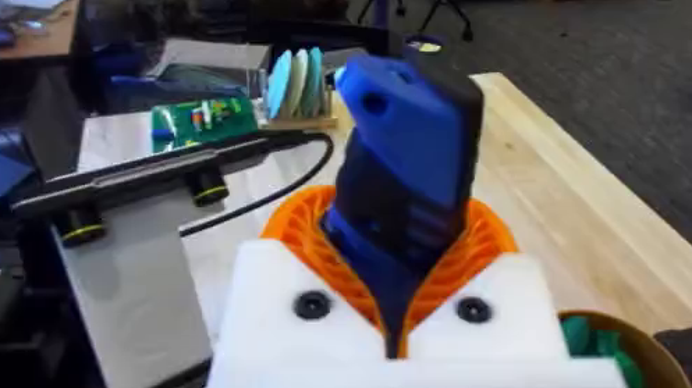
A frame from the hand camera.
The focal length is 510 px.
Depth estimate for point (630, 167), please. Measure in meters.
approximately 2.397 m
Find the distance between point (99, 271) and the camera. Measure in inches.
approximately 10.6 in
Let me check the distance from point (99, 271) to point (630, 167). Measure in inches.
approximately 103.1 in
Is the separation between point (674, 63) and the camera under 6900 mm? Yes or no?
yes
